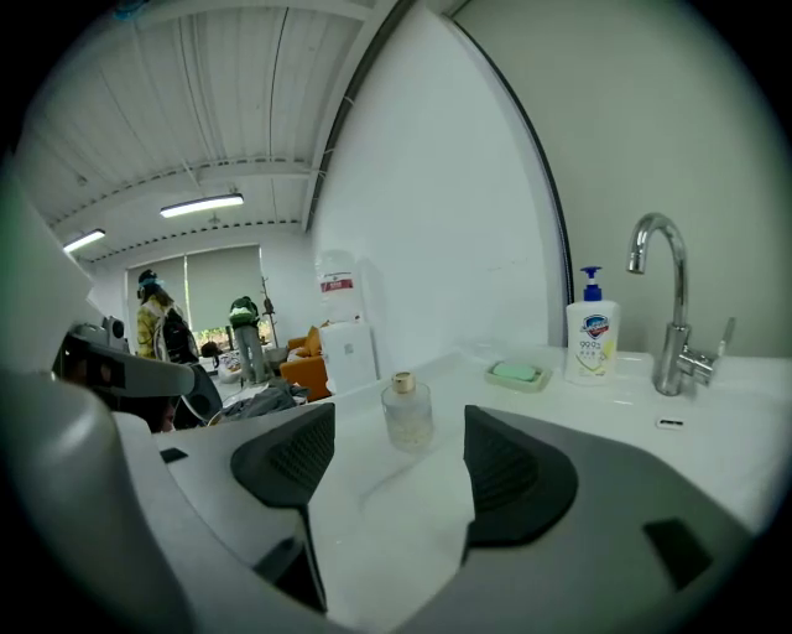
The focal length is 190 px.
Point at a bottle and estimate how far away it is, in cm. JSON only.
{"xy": [406, 412], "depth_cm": 22.7}
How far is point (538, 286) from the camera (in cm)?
36.1
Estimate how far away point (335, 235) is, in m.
1.798
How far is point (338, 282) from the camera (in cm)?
114.4
